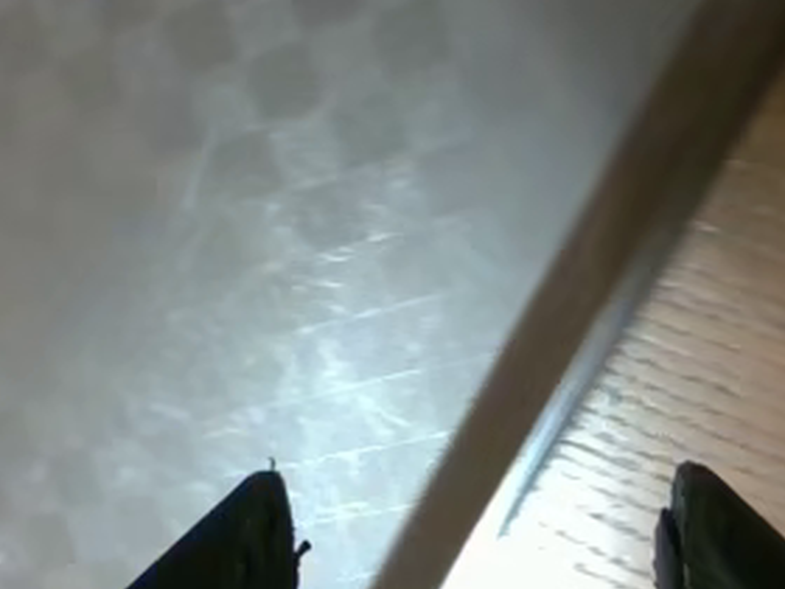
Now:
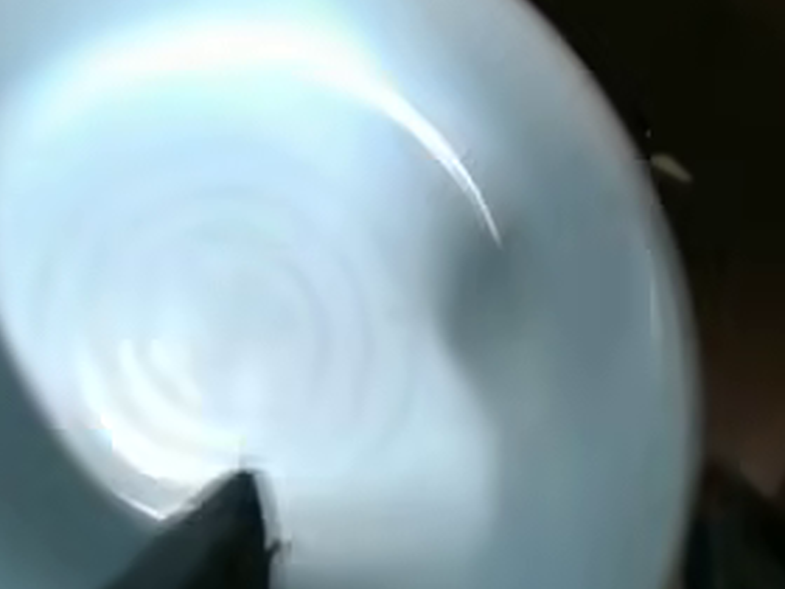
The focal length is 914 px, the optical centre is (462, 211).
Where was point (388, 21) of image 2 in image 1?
out of view
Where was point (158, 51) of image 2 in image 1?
out of view
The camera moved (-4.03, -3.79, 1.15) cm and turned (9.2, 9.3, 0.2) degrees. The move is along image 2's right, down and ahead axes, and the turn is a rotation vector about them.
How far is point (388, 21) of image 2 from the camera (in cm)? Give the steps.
Match in image 1: out of view, so can't triangulate
Depth by eye ≈ 11.8 cm
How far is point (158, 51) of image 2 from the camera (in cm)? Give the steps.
Match in image 1: out of view, so can't triangulate
Depth by eye ≈ 12.5 cm
